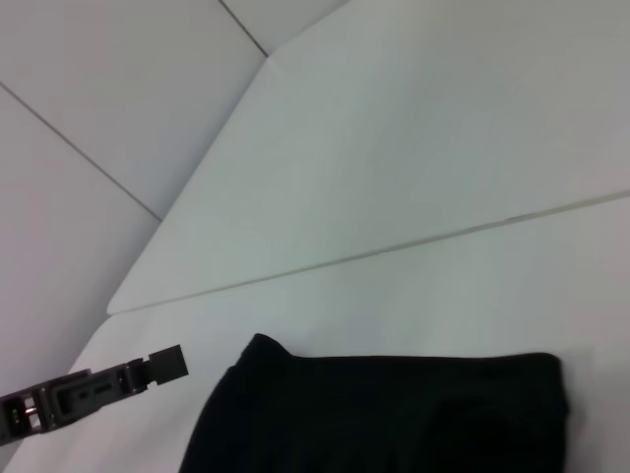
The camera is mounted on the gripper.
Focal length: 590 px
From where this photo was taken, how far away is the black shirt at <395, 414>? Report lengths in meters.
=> 0.333 metres.
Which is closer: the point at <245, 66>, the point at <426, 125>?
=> The point at <426, 125>.
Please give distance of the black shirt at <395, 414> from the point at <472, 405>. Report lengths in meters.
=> 0.052 metres.
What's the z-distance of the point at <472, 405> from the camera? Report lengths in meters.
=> 0.296 metres.
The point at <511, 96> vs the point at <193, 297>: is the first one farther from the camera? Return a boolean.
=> False
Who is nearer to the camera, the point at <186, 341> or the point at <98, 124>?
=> The point at <186, 341>.
